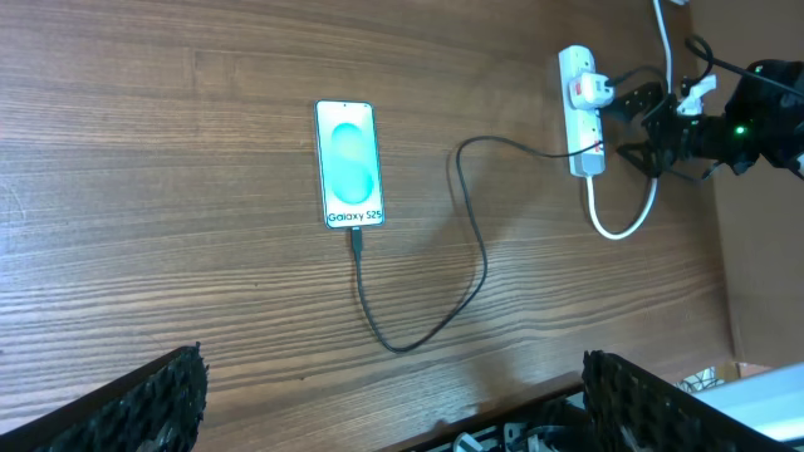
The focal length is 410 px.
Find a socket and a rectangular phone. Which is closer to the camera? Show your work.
Socket: pixel (575, 62), depth ≈ 63.6 cm
Rectangular phone: pixel (344, 118), depth ≈ 46.8 cm
Comparison: 46.8 < 63.6
Closer: rectangular phone
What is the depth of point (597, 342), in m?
0.64
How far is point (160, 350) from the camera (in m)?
0.37
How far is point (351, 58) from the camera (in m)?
0.49
